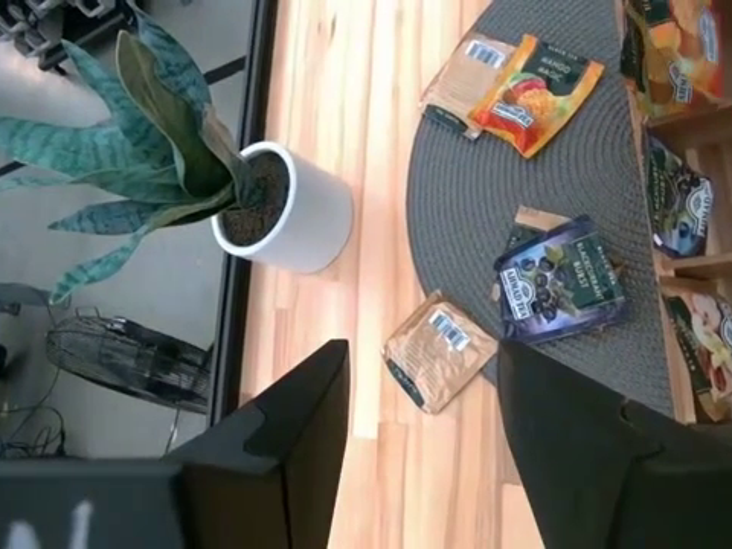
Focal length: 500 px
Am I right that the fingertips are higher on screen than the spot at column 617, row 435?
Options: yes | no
yes
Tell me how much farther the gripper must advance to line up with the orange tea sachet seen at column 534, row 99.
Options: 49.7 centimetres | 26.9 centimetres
26.9 centimetres
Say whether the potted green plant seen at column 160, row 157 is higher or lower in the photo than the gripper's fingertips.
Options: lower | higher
higher
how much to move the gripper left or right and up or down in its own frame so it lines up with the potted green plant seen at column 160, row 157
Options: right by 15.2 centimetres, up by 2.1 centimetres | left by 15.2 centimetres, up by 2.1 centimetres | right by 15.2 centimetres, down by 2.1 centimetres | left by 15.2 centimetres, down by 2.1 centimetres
left by 15.2 centimetres, up by 2.1 centimetres
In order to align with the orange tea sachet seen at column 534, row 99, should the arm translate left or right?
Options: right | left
right
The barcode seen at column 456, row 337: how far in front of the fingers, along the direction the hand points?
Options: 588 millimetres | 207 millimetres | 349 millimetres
207 millimetres
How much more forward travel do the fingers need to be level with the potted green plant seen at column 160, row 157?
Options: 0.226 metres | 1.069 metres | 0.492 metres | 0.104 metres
0.226 metres
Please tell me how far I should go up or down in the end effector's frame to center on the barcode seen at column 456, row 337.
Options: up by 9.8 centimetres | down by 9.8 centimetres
down by 9.8 centimetres
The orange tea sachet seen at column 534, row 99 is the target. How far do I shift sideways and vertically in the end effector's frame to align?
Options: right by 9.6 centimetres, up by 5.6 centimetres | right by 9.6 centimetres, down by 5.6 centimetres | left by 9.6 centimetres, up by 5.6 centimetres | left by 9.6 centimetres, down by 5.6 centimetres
right by 9.6 centimetres, up by 5.6 centimetres
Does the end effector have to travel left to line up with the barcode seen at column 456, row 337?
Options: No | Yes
No
